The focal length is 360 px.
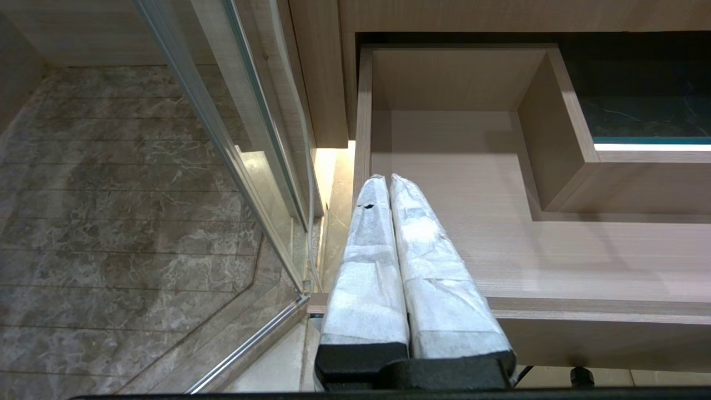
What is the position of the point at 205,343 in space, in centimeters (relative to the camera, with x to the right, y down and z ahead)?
(-25.8, 23.4, 61.4)

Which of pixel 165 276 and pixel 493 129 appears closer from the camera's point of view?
pixel 493 129

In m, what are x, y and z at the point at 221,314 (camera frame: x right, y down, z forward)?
(-0.239, 0.192, 0.639)

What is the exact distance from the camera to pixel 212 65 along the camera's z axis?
0.311 metres

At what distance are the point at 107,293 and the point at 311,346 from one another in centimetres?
39.4

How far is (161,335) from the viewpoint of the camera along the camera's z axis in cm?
62.1

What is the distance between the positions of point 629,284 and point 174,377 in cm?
68.1

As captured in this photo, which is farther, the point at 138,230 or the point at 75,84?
the point at 75,84

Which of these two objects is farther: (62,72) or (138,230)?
(62,72)

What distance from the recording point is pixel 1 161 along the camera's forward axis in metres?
0.829

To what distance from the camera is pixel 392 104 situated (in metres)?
0.579

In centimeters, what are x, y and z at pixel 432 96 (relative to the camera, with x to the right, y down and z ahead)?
(12.0, -17.3, 56.3)

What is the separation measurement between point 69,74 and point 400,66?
3.267 ft

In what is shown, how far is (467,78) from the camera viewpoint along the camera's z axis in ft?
1.735

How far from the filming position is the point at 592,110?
2.087 ft

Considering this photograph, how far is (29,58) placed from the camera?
951 millimetres

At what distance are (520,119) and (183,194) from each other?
2.213ft

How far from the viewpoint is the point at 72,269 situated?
689 millimetres

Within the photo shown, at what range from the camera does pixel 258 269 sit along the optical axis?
68.6 cm

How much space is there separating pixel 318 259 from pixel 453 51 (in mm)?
429

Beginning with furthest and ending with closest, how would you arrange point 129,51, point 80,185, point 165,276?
1. point 129,51
2. point 80,185
3. point 165,276

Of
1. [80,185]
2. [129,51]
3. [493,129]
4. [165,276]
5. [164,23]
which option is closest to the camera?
[164,23]

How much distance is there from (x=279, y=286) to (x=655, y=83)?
80.6cm
